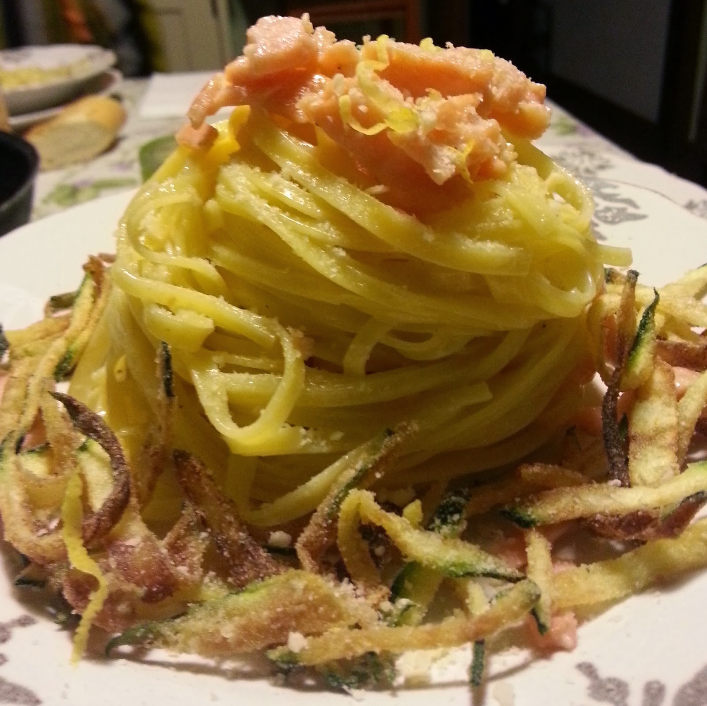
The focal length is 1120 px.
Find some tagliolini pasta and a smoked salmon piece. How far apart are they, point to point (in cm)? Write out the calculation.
Tagliolini pasta: at (341, 369), depth ≈ 20.4 cm
Smoked salmon piece: at (381, 100), depth ≈ 18.7 cm
Offset across the image ≈ 4.6 cm
Depth offset = 20.4 − 18.7 = 1.7 cm
Straight-line distance = √(offset across the image² + depth offset²) = √(4.6² + 1.7²) = 4.9 cm
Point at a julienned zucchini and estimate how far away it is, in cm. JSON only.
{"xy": [416, 633], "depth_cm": 17.0}
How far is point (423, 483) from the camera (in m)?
0.206
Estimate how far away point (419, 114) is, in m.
0.184
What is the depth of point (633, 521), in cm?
18.3
